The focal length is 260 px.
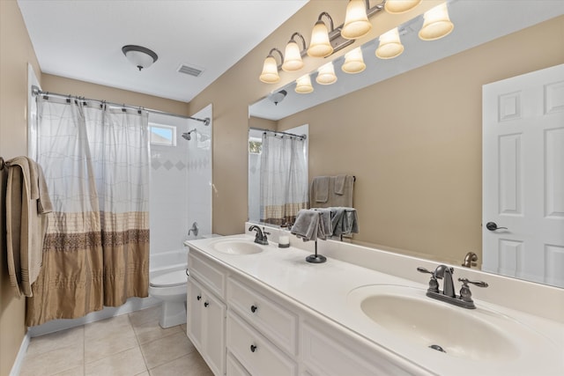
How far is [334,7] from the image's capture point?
1.52 m

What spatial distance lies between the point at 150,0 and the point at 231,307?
1.92m

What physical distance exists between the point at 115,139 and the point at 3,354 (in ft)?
5.79

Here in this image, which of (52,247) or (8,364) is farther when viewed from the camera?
(52,247)

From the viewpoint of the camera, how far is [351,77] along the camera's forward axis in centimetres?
148

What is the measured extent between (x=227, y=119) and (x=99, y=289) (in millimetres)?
1966

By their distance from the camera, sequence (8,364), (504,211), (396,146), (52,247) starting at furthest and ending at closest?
(52,247), (8,364), (396,146), (504,211)

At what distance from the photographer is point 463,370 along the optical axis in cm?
59

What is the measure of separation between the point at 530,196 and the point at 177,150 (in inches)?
137

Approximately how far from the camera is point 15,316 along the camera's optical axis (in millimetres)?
1803

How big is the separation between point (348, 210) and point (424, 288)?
521 millimetres

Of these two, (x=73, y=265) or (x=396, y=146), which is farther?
(x=73, y=265)

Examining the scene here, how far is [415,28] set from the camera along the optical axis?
3.92 feet

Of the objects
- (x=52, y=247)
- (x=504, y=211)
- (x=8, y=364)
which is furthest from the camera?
(x=52, y=247)

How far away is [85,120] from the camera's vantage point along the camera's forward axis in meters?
2.41

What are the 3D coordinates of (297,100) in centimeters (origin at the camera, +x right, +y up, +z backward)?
(11, 60, -183)

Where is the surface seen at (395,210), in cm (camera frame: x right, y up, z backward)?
(55, -11, -128)

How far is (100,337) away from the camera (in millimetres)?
2225

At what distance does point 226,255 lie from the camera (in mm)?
1576

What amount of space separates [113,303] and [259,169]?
1872 millimetres

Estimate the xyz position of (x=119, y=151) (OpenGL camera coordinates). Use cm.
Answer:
(-157, 35, -255)

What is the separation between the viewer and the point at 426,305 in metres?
0.96

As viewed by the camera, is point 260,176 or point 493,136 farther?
point 260,176
